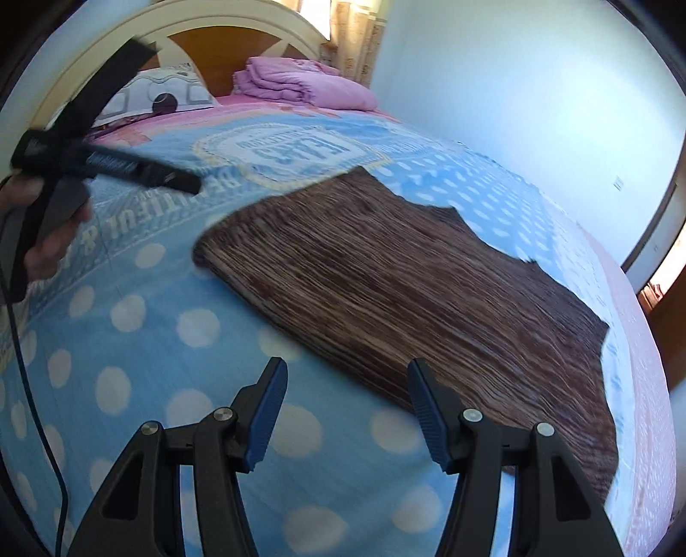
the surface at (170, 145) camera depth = 33 cm
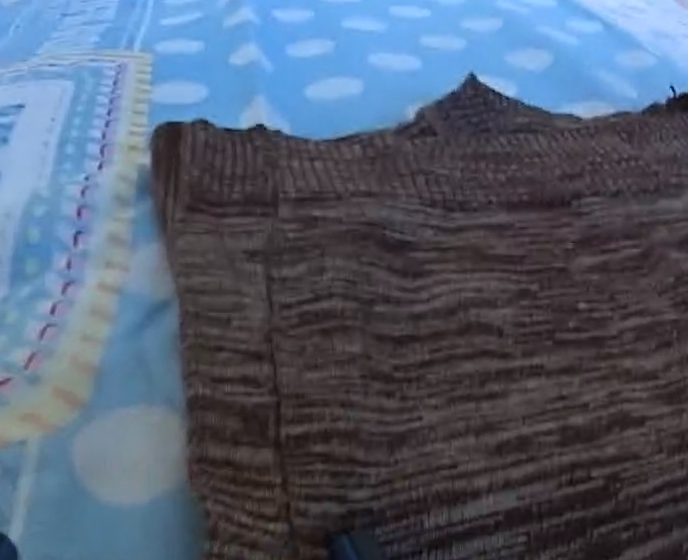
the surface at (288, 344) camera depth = 15 cm
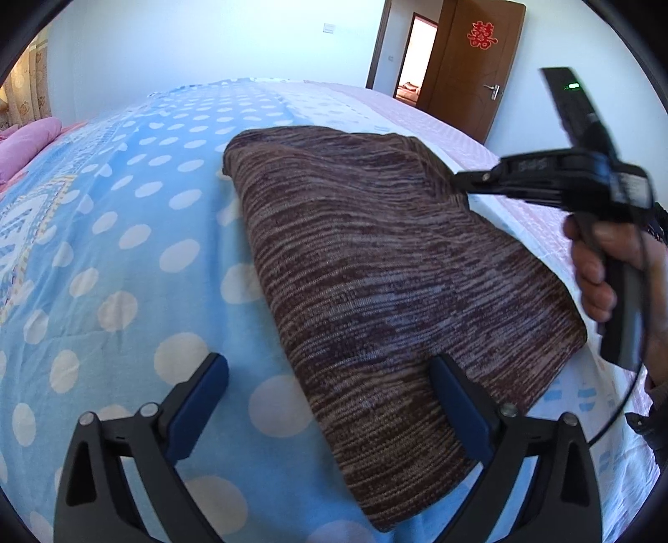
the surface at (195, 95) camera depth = 55 cm
